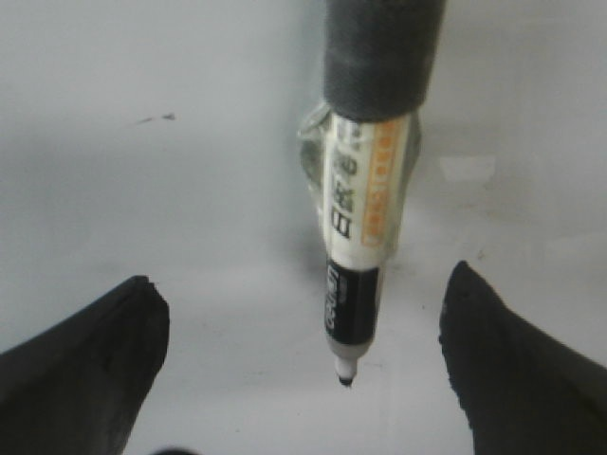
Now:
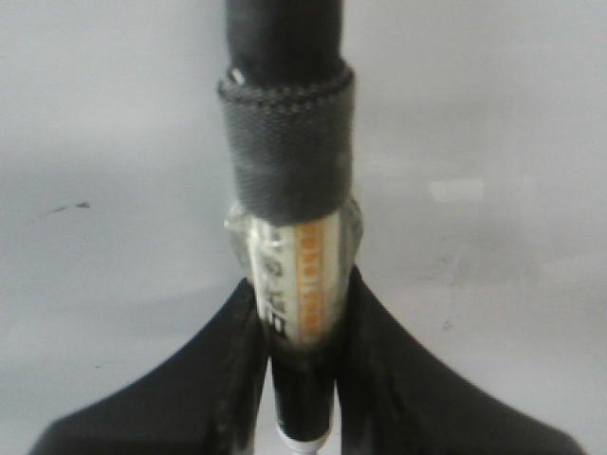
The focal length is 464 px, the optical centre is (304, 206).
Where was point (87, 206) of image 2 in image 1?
[173, 118]
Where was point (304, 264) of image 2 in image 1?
[378, 163]
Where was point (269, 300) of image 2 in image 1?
[338, 200]
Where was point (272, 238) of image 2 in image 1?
[353, 135]
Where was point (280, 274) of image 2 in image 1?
[354, 172]
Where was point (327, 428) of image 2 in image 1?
[371, 335]
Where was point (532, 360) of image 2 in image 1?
[557, 293]
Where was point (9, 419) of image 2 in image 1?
hidden
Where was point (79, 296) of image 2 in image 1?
[152, 208]
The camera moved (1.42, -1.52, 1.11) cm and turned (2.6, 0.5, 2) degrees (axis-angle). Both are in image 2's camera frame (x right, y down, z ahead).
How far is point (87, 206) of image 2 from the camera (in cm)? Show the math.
Match in image 1: (173, 118)
Lens distortion: small
Corrected for the turn = (173, 118) rotated by (-2.6, -0.5, -2) degrees = (167, 144)
Parallax in x = 167 - 87 = 80 px
Pixels from centre = 167 - 304 = -137 px
Depth = (focal length * move right - pixels from centre * move ahead) / parallax = (464 * 1.42 - (-137) * 1.11) / 80 = (658.88 - (-152.07)) / 80 = 810.95 / 80 = 10.1 cm
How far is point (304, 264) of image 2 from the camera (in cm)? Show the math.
Match in image 1: (378, 163)
Lens distortion: small
Corrected for the turn = (378, 163) rotated by (-2.6, -0.5, -2) degrees = (372, 182)
Parallax in y = 182 - 264 = -82 px
Pixels from centre = 182 - 206 = -24 px
Depth = (focal length * move down - pixels from centre * move ahead) / parallax = (464 * (-1.52) - (-24) * 1.11) / (-82) = (-705.28 - (-26.64)) / (-82) = -678.64 / (-82) = 8.3 cm
